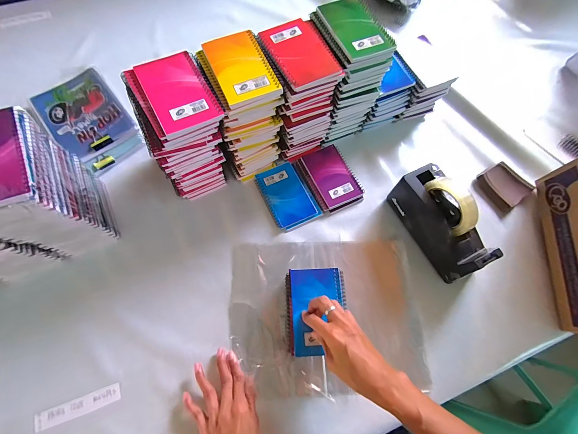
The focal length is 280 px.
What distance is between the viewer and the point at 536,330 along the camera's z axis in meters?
0.505

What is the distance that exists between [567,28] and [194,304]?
4.205ft

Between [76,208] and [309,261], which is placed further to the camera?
[309,261]

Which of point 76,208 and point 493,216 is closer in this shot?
point 76,208

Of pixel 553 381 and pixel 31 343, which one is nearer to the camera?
pixel 31 343

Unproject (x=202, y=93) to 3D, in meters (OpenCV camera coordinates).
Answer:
(-0.121, -0.173, 0.388)

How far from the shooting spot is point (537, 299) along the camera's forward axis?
0.523 meters

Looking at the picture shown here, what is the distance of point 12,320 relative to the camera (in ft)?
1.536

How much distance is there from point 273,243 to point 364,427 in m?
0.325

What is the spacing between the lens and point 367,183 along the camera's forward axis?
597mm

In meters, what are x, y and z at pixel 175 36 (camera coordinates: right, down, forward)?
(-0.314, -0.501, 0.771)

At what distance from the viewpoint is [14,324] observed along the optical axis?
1.536ft

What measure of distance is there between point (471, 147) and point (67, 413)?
0.914 meters

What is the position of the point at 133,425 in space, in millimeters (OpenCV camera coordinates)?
(-240, 320, 427)

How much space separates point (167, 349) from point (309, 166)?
43.2 centimetres

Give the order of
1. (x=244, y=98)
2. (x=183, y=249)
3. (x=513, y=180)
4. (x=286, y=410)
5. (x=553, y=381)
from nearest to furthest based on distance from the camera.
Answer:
(x=244, y=98) → (x=286, y=410) → (x=183, y=249) → (x=513, y=180) → (x=553, y=381)

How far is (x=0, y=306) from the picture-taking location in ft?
1.558

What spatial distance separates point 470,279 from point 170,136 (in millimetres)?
576

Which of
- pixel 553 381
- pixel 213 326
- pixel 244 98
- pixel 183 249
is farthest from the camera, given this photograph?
pixel 553 381

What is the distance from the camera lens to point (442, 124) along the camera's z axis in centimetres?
67.2

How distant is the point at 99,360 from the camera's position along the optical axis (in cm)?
45.6

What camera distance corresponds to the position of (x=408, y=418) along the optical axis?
0.307 m

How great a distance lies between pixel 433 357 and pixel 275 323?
0.893 feet
